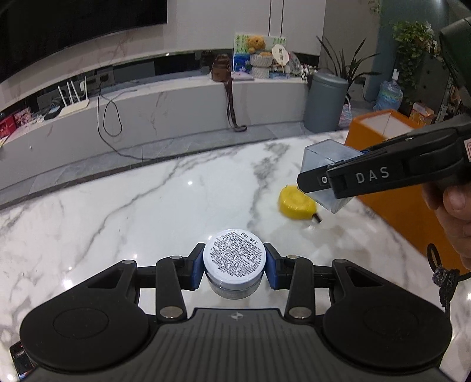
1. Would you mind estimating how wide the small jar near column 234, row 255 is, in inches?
1.4 in, roughly.
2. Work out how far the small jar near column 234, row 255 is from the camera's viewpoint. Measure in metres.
The camera is 0.124 m from the small jar near column 234, row 255.
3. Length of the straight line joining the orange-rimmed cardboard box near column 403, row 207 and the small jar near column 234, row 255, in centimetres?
Roughly 27.0 cm.
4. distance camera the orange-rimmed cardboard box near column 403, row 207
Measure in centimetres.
Maybe 24.8 cm.
